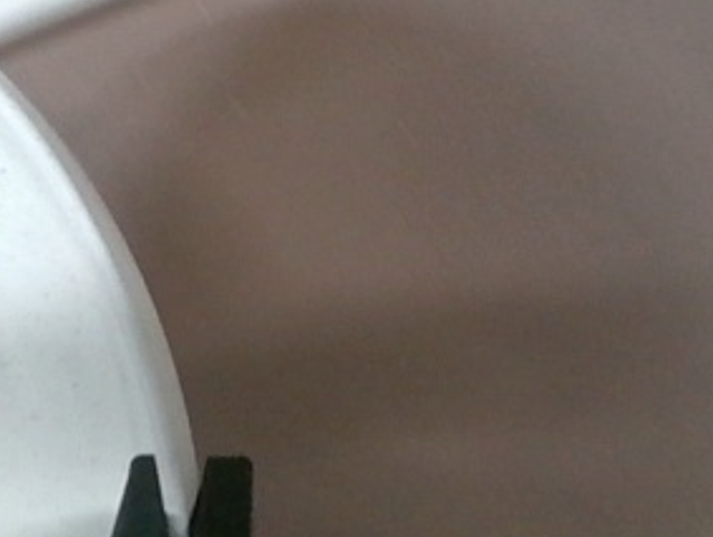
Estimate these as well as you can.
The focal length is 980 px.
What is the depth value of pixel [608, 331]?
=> 9.4 inches
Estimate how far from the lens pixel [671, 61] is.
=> 8.9 inches
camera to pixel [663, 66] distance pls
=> 8.9 inches
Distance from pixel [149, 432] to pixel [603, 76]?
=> 5.5 inches
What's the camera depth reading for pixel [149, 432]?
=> 5.9 inches
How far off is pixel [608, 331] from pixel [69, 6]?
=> 6.9 inches
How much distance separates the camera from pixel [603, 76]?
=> 9.1 inches
